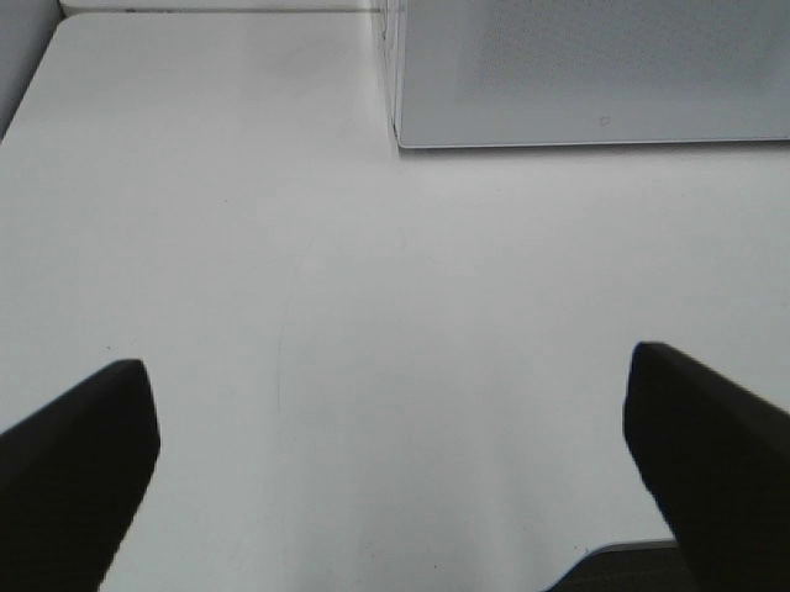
**Estimate the sideways and vertical offset of the white microwave near (486, 73) from the gripper's line of sight.**
0.077 metres to the right / 0.047 metres up

